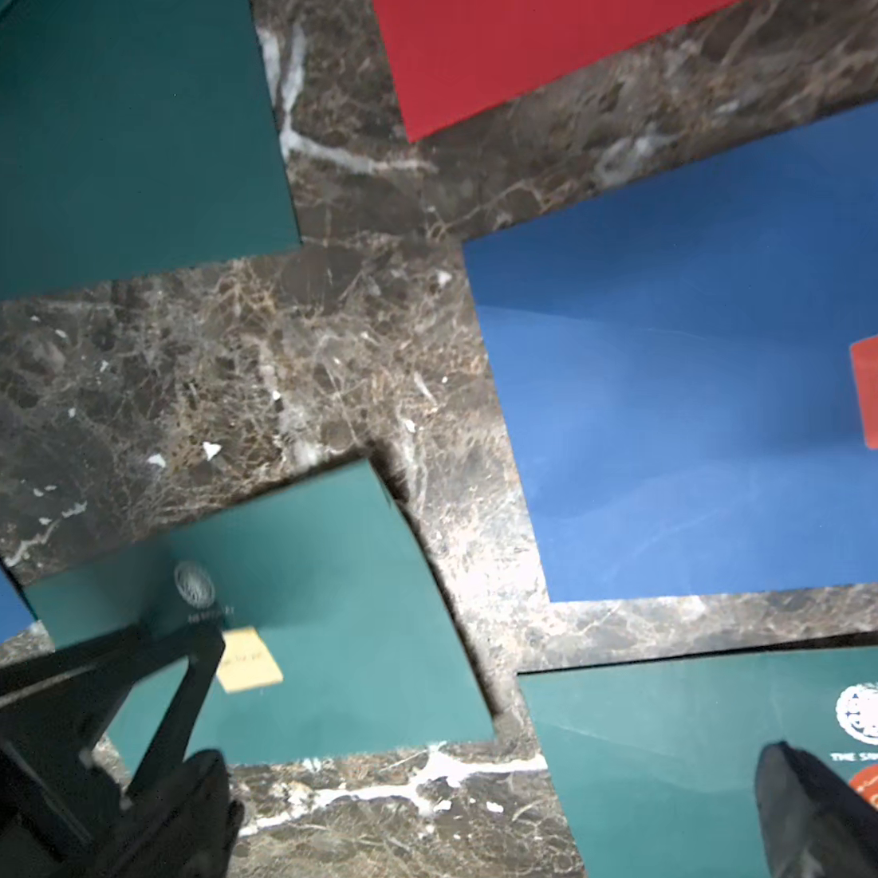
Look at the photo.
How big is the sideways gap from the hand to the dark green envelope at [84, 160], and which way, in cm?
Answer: left by 13.6 cm
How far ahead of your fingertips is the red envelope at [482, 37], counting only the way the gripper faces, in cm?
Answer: 10.0 cm
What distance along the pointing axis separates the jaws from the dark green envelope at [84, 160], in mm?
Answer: 134 mm
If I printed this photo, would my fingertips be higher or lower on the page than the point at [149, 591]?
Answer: lower
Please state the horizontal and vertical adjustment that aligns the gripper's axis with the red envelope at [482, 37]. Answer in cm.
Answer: left by 0.4 cm; up by 11.7 cm
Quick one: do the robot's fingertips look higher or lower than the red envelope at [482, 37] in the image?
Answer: lower
